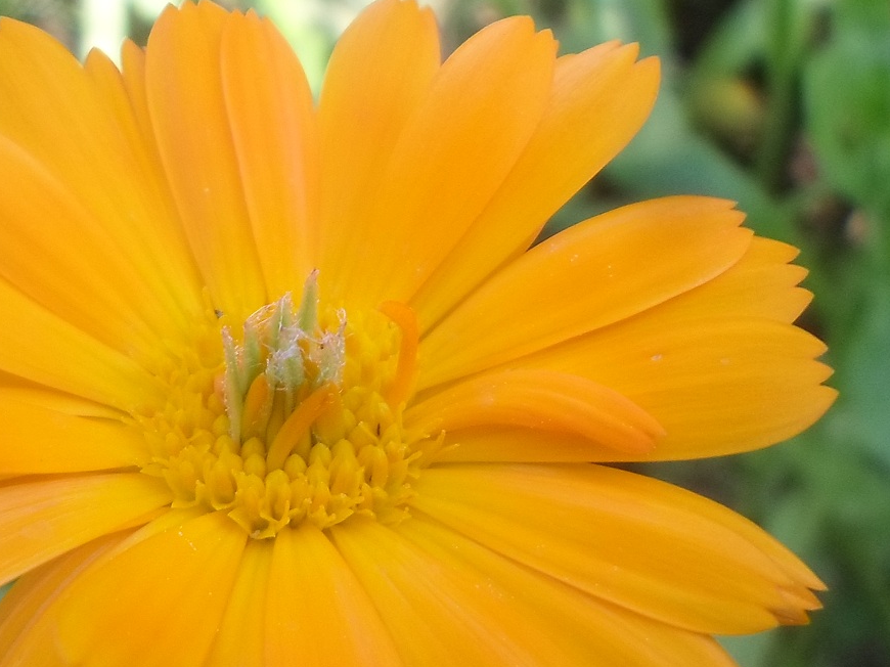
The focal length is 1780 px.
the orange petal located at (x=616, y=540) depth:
9 centimeters
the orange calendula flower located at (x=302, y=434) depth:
11 centimeters
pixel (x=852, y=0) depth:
15 centimeters
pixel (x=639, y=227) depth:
10 centimeters
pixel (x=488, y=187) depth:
10 centimeters
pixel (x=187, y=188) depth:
11 centimeters
